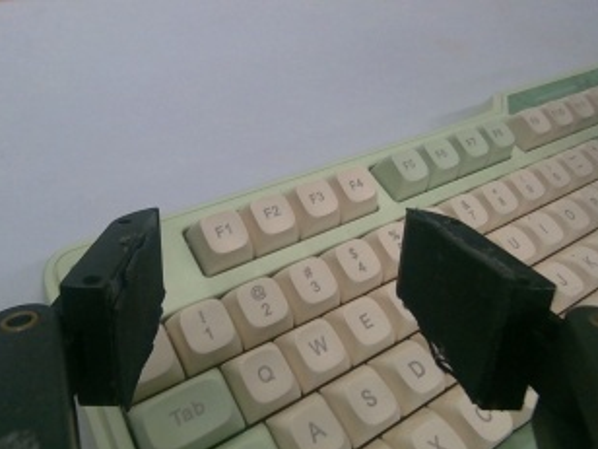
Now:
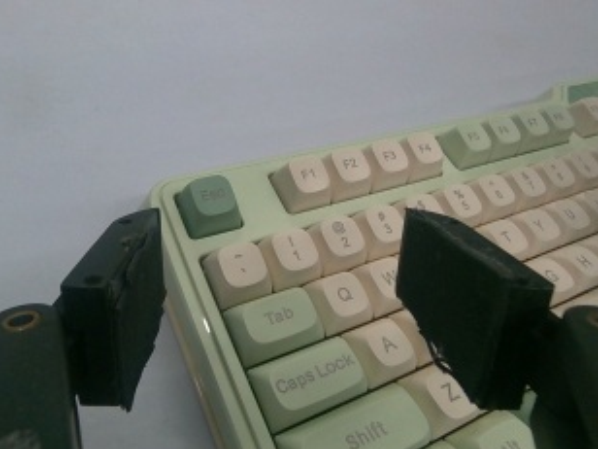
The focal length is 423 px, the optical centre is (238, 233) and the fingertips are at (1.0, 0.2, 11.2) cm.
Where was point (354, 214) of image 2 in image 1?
[280, 270]
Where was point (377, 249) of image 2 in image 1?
[304, 311]
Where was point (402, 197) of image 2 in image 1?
[334, 242]
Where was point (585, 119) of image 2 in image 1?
[525, 133]
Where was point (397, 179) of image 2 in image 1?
[327, 222]
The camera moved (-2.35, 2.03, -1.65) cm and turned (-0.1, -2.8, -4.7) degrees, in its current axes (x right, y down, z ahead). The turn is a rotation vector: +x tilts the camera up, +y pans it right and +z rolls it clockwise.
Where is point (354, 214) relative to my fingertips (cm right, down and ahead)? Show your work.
In image 1: (280, 270)
Lens distortion: small
With the camera's turn undone = (280, 270) rotated by (0.1, 2.8, 4.7) degrees = (298, 274)
Shift in y = 274 − 214 = 60 px
Pixels from centre = 274 − 233 = 41 px
Depth = (focal length × move down − pixels from centre × move ahead) ÷ shift = (423 × 2.03 − 41 × (-1.65)) ÷ 60 = (858.69 − (-67.65)) ÷ 60 = 926.34 ÷ 60 = 15.4 cm
Right of the camera = (x − centre x) × depth ÷ focal length = (354 − 238) × 15.4 ÷ 423 = 4.2 cm
Down from the camera = (y − centre y) × depth ÷ focal length = (214 − 233) × 15.4 ÷ 423 = -0.7 cm
Offset = (right, down, depth) − fingertips = (4.2, -0.7, 15.4) − (1.0, 0.2, 11.2) = (3.2, -0.9, 4.2) cm
Would closing now pinch that exact spot? no
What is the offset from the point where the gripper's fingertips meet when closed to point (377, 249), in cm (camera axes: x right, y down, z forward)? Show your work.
In image 1: (304, 311)
Lens distortion: small
With the camera's turn undone = (304, 311) rotated by (0.1, 2.8, 4.7) degrees = (319, 317)
Shift in y = 317 − 249 = 68 px
Pixels from centre = 317 − 233 = 84 px
Depth = (focal length × move down − pixels from centre × move ahead) ÷ shift = (423 × 2.03 − 84 × (-1.65)) ÷ 68 = (858.69 − (-138.6)) ÷ 68 = 997.29 ÷ 68 = 14.7 cm
Right of the camera = (x − centre x) × depth ÷ focal length = (377 − 238) × 14.7 ÷ 423 = 4.8 cm
Down from the camera = (y − centre y) × depth ÷ focal length = (249 − 233) × 14.7 ÷ 423 = 0.6 cm
Offset = (right, down, depth) − fingertips = (4.8, 0.6, 14.7) − (1.0, 0.2, 11.2) = (3.8, 0.4, 3.5) cm
Would closing now pinch that exact spot? no
